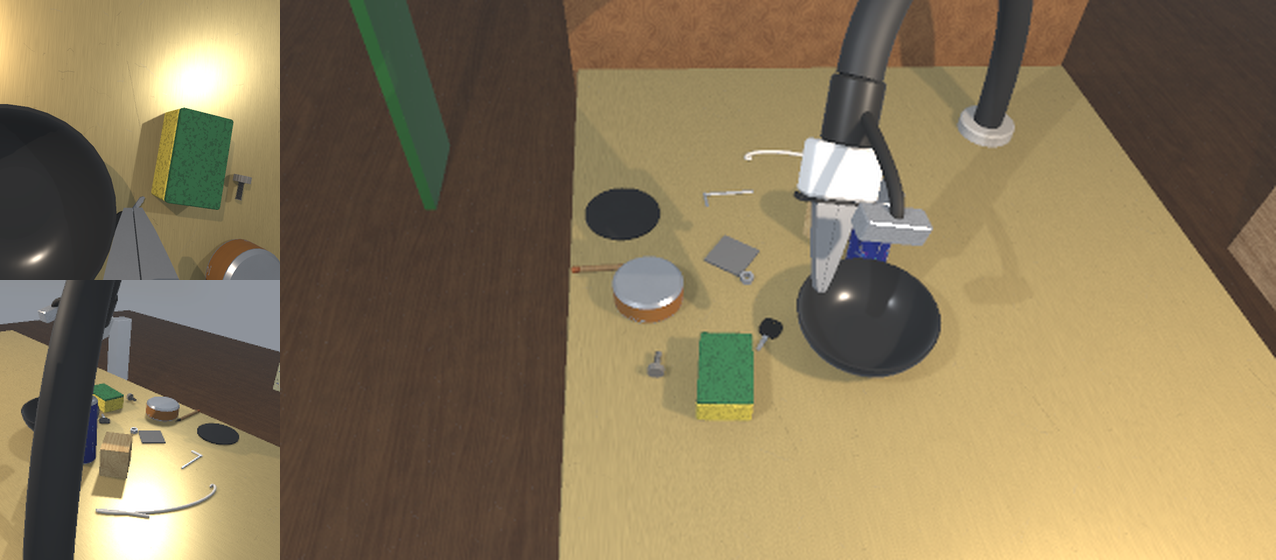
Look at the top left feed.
### Determine whether the bolt is within 29 cm of the end-effector fingertips. (Y/N)
Y

### How far does the hand have to reach forward to get level with the bowl?
8.1 cm

### can u tell if the bowl is left or right of gripper
left

